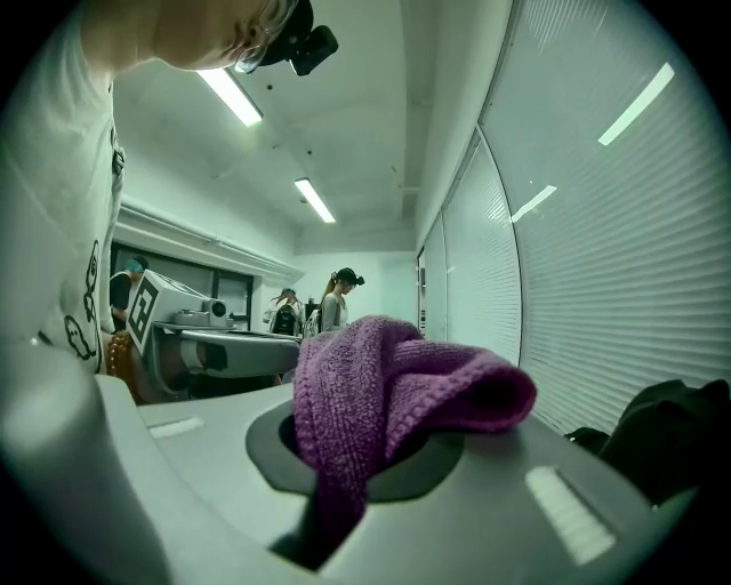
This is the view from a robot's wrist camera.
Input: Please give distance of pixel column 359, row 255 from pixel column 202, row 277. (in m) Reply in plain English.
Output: Pixel column 359, row 255 and pixel column 202, row 277 are 3.28 meters apart.
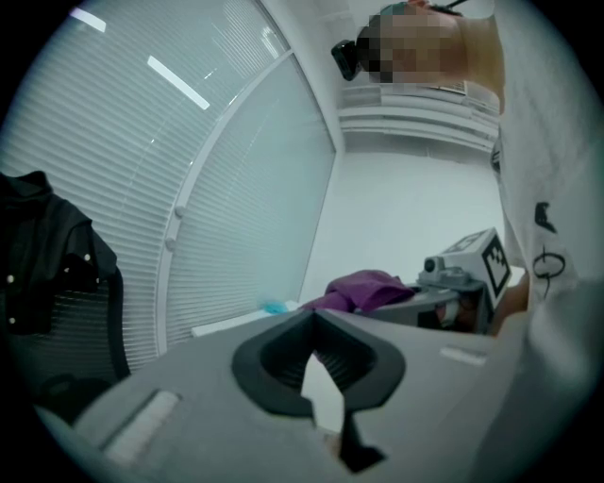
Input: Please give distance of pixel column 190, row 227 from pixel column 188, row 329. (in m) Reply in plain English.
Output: Pixel column 190, row 227 and pixel column 188, row 329 are 0.43 meters apart.
